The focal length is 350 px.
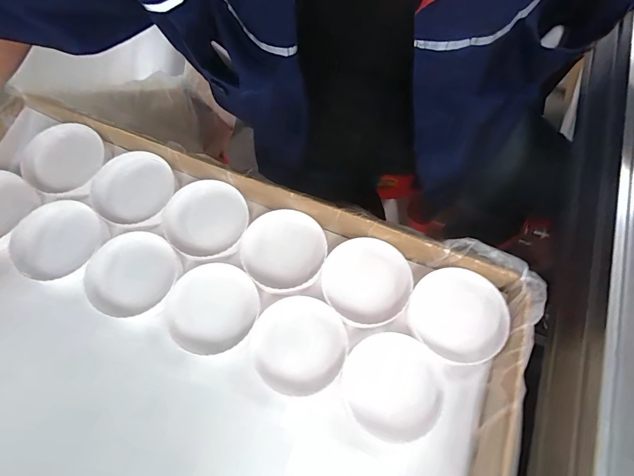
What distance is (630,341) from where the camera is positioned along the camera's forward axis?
0.272 meters

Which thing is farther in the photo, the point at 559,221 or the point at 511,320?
the point at 559,221

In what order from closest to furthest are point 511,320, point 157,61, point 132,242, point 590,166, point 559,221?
point 511,320 < point 132,242 < point 590,166 < point 559,221 < point 157,61

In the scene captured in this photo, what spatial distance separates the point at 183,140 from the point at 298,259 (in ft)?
1.633

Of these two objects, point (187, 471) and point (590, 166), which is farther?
point (590, 166)

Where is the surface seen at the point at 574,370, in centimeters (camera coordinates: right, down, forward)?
(21.9, 11.2, 29.9)

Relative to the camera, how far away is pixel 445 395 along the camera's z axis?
0.267 metres

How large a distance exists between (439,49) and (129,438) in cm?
40.7

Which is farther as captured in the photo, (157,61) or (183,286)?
(157,61)

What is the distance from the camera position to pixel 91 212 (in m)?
0.316

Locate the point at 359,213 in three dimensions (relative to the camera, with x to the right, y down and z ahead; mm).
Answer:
(37, -22, 310)

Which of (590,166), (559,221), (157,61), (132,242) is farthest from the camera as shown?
(157,61)

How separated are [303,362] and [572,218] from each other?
0.323 meters

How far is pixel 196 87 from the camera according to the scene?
0.641 m

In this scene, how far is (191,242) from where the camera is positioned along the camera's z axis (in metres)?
0.329

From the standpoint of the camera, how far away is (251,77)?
0.252 metres

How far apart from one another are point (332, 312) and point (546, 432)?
0.735 feet

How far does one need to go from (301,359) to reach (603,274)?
265 mm

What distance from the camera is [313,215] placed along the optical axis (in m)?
0.326

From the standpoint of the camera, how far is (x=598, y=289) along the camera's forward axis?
0.299m

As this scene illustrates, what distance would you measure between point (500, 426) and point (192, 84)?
0.667 meters

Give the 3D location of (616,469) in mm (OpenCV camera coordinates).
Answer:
(210, 163, 247)

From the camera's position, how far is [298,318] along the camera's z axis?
0.960 feet
